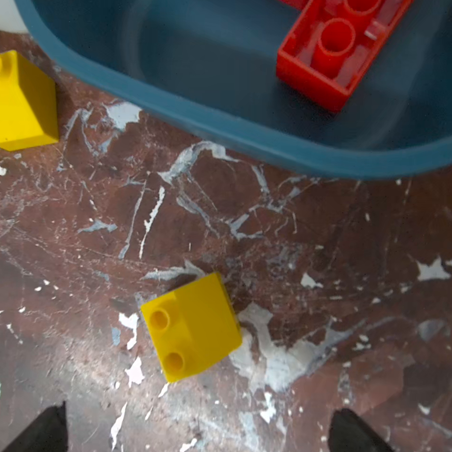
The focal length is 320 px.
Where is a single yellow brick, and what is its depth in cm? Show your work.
Location: (192, 328)
Edges: (153, 345), (234, 311)
Span in pixels = sqrt((234 - 153)^2 + (345 - 311)^2) = 88 px
Physical span: about 3.7 cm
Distance = focal length * physical span / span in pixels = 320 * 3.7 / 88 = 13.5 cm
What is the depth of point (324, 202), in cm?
14.4
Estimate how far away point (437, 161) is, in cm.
7.7
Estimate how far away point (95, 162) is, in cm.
16.7
